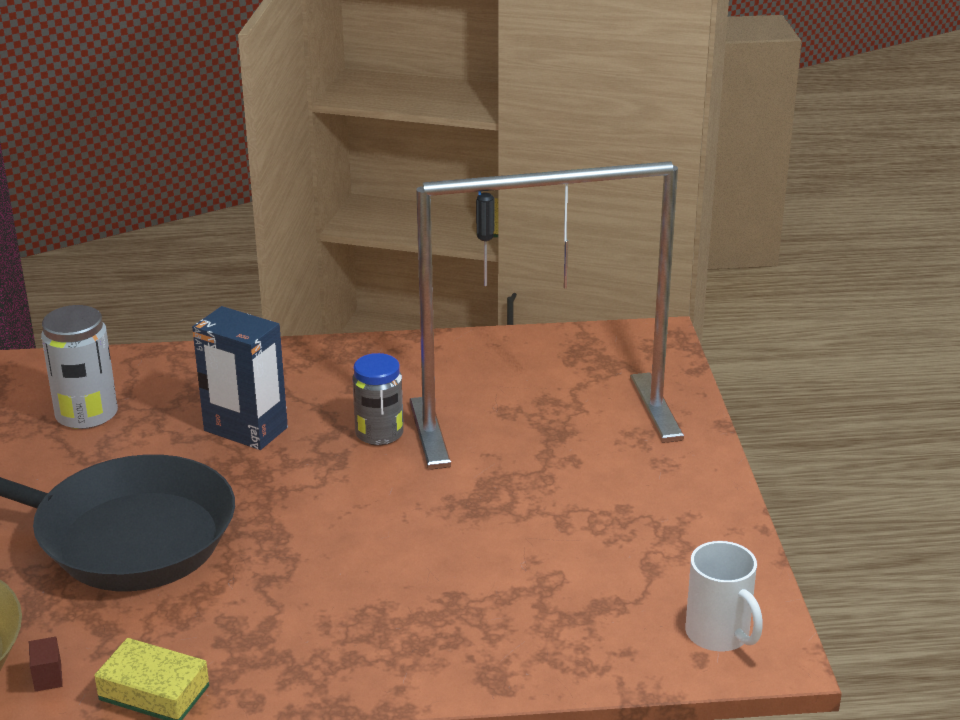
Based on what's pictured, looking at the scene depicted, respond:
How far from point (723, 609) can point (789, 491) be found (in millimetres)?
1715

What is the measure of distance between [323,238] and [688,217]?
0.652 metres

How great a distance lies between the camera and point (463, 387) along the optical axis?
225.7cm

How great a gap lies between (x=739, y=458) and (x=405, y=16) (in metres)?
1.081

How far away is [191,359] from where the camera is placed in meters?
2.325

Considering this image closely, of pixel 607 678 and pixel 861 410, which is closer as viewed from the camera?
pixel 607 678

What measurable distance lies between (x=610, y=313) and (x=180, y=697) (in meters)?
1.262

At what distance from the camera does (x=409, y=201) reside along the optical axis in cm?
294.0

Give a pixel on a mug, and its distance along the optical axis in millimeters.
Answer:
[722,597], 1748 millimeters

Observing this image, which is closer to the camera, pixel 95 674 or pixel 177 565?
pixel 95 674

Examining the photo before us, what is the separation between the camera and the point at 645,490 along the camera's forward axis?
204.7cm

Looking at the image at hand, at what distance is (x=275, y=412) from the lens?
7.001 feet

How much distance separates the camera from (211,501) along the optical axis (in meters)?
2.004

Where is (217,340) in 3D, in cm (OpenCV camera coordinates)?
(-33.8, -2.5, 206.9)

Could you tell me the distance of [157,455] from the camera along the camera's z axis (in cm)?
203.9

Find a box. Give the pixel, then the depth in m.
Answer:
(240, 377), 2.079 m

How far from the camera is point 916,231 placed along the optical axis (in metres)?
4.462

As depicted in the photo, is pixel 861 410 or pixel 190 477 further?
pixel 861 410

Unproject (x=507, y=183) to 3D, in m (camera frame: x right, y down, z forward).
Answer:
(0.034, -0.217, 1.974)
